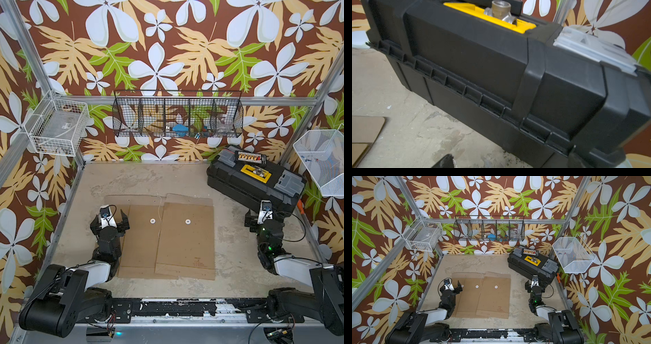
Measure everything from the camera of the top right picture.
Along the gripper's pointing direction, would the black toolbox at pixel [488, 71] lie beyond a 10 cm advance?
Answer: No
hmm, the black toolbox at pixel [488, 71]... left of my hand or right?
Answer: Left
